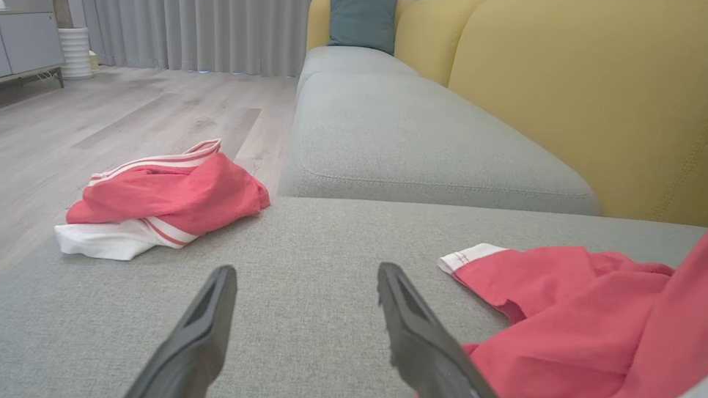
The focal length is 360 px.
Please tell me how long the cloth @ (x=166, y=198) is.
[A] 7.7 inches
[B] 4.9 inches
A

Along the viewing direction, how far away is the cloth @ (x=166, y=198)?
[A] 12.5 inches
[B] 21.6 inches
A

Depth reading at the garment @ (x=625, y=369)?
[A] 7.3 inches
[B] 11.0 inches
A

